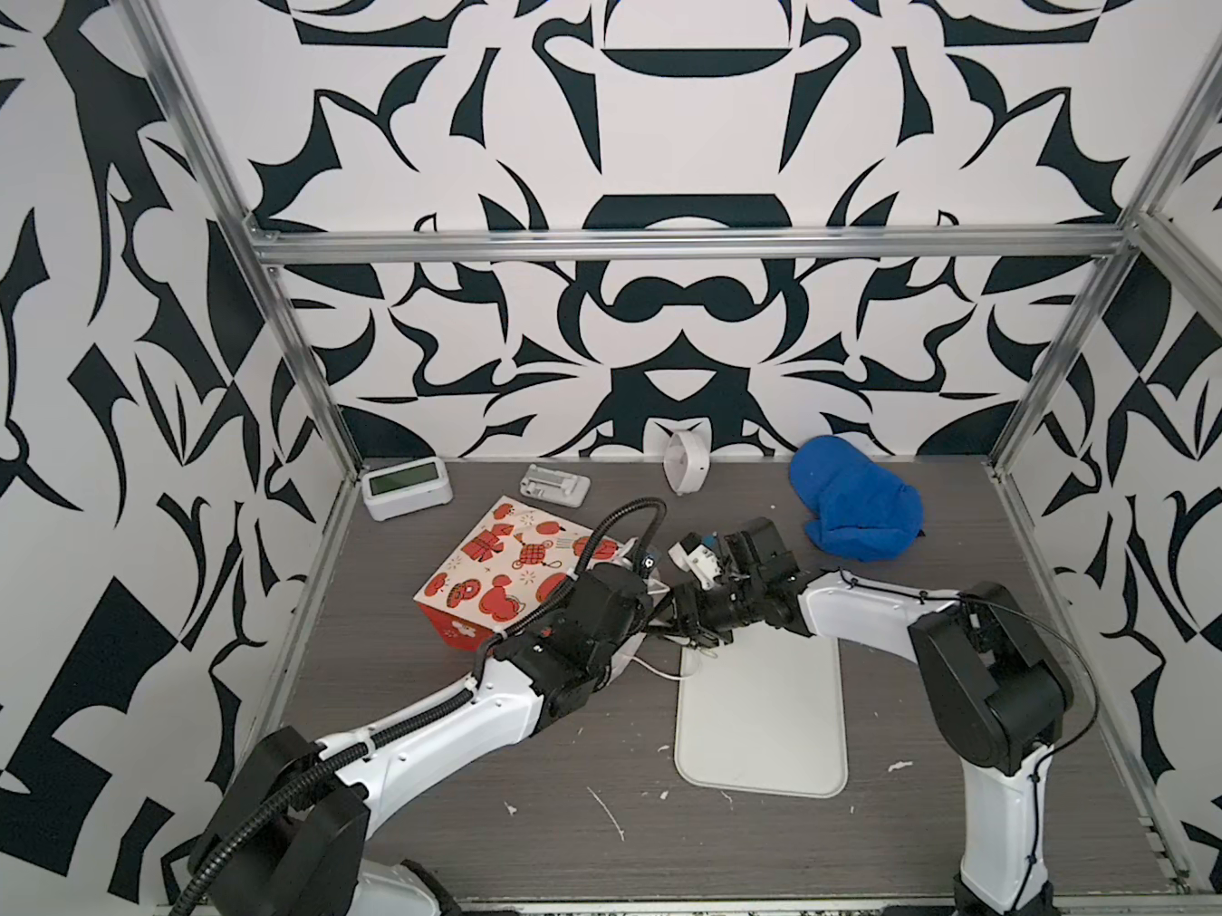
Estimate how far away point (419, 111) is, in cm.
83.6
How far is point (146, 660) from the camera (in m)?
0.796
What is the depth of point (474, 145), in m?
0.866
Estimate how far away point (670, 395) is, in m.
1.174
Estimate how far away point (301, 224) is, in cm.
95.0
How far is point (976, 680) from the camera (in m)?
0.537
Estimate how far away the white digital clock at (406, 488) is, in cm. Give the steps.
Real size ≈ 14.9 cm
Edge pixels: (360, 499), (452, 477)
Size in the image = √((452 − 360)² + (499 − 477)²) = 95 px
Focal length ≈ 690 px
Distance from the camera = focal length × real size / size in the image = 690 × 14.9 / 95 = 108.2 cm
